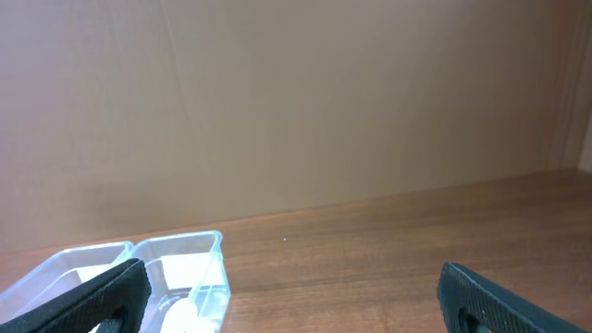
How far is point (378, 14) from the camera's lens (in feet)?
1.68

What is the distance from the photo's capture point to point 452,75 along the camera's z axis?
1.800ft

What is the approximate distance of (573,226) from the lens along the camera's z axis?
45.2cm

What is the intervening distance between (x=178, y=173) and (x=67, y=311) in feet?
1.95

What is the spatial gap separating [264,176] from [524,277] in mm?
449

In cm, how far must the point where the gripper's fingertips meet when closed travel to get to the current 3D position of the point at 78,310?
5.6

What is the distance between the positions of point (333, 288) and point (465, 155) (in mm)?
397

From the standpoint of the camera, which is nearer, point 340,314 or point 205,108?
point 340,314

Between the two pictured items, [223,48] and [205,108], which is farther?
[205,108]

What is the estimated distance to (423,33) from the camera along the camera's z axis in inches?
20.60

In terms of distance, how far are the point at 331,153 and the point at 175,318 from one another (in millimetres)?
389

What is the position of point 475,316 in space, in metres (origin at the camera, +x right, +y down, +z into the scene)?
(0.047, 0.039, 0.077)

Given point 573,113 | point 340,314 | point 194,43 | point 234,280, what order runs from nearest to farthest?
point 340,314 → point 234,280 → point 194,43 → point 573,113

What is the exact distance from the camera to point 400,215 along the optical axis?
0.56 metres

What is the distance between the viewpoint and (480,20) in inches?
20.26

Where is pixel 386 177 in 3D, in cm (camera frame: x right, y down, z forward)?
(19.3, 2.4, 62.3)

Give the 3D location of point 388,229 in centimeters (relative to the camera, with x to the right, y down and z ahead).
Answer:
(16.7, 11.3, 52.4)

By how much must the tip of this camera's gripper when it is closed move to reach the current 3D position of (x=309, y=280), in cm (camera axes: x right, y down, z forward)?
(2.4, 13.5, 34.6)

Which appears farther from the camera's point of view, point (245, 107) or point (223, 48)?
point (245, 107)

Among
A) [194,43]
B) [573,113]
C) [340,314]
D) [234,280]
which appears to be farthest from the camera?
[573,113]

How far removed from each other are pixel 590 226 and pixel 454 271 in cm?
54.2

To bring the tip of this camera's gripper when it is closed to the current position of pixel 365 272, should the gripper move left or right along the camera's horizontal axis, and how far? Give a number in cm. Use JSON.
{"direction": "right", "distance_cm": 10.6}

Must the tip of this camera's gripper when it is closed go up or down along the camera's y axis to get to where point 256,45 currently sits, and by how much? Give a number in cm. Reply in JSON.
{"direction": "up", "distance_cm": 24.7}

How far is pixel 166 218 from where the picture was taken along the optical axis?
0.66m

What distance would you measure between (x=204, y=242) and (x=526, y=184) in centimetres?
61.5

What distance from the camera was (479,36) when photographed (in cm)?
52.4

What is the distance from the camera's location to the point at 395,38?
0.53m
